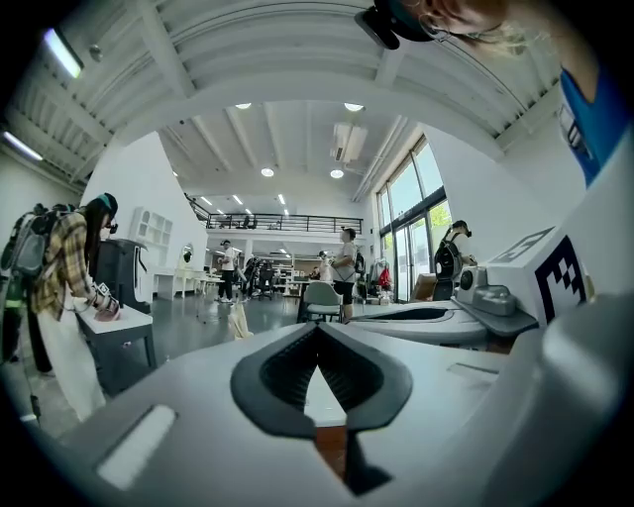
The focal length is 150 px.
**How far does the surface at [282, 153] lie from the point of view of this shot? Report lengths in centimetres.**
606.8

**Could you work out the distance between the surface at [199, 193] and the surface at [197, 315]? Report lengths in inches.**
295.0

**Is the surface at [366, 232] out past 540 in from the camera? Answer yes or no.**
no

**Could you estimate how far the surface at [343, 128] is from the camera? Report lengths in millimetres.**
3863

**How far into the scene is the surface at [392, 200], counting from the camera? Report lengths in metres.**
4.916

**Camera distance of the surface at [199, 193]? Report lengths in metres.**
6.681

